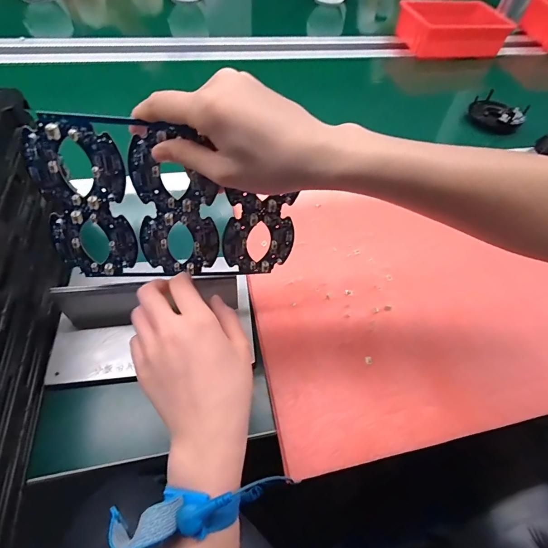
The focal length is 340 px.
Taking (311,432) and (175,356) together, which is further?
(311,432)

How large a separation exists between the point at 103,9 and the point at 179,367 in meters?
1.740

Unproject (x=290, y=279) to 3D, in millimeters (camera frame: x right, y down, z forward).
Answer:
(19, 6, 408)

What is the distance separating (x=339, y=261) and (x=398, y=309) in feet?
0.304

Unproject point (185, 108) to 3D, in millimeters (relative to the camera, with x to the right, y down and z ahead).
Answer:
(-54, -100, 206)

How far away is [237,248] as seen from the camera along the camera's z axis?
317 mm

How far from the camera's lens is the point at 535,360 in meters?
0.375

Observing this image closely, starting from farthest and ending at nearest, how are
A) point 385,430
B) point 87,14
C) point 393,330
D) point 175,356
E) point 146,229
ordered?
point 87,14 → point 393,330 → point 385,430 → point 146,229 → point 175,356

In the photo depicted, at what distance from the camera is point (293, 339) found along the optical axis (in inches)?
14.40

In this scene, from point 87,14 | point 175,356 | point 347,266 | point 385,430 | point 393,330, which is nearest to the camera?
point 175,356

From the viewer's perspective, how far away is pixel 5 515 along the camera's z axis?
26.1 cm

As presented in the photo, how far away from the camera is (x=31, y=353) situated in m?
0.322

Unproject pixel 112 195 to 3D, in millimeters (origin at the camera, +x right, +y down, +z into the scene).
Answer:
(-126, -61, 266)

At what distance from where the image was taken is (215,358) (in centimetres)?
25.1

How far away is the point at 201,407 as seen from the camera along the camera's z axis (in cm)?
23.3

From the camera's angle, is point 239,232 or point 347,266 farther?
point 347,266

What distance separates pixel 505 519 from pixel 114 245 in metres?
0.605

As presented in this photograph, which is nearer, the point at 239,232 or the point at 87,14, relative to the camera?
the point at 239,232

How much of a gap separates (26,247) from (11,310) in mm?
67

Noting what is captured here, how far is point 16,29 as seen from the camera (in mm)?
1240

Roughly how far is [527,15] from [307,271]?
4.210 ft

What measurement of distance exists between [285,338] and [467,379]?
19.7 centimetres

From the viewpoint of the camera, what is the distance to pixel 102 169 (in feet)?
0.835
